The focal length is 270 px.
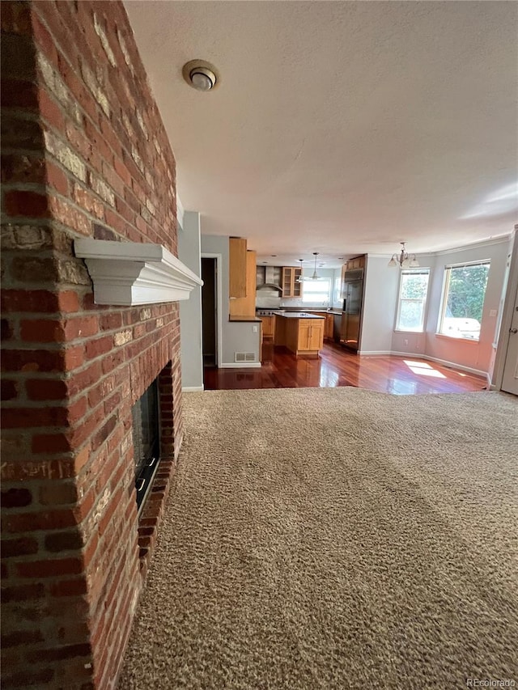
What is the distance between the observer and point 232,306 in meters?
5.77

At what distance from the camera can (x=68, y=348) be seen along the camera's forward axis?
2.15 feet

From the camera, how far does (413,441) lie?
250 cm

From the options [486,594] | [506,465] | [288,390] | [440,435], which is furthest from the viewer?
[288,390]

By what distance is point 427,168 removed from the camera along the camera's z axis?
2.20m

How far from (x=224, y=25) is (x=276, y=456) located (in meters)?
2.50

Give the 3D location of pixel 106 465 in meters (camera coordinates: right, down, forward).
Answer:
(-0.49, 0.39, 0.85)

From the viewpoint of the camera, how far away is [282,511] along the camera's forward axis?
5.43ft

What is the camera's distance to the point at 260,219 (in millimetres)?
3721

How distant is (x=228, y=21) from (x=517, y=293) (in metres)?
4.57

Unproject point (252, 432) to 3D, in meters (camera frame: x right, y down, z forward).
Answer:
(-0.06, 0.85, 2.59)

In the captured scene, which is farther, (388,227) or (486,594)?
(388,227)

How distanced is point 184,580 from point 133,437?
0.73 meters

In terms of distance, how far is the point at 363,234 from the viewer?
452 cm

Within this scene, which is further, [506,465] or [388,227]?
[388,227]

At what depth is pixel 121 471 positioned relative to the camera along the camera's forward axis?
98cm

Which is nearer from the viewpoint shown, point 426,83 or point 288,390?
point 426,83

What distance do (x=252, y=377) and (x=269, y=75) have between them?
12.2 feet

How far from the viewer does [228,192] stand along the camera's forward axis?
2.73 metres

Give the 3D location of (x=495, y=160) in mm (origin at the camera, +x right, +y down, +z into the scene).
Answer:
(1828, -1425, 2057)

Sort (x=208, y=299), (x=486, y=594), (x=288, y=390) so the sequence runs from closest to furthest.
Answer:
(x=486, y=594) → (x=288, y=390) → (x=208, y=299)

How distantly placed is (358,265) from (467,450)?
16.9 ft

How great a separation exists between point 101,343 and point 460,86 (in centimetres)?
206
